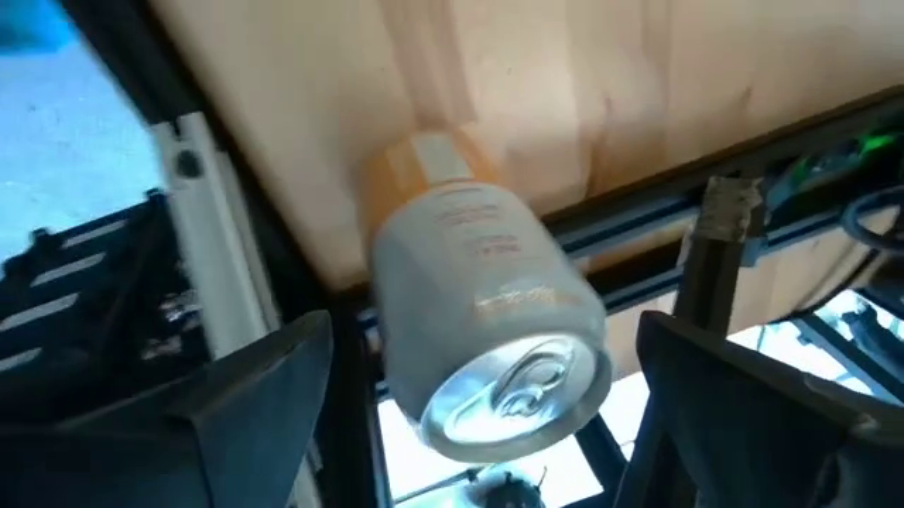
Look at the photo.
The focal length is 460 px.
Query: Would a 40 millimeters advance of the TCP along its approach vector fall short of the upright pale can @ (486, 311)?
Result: No
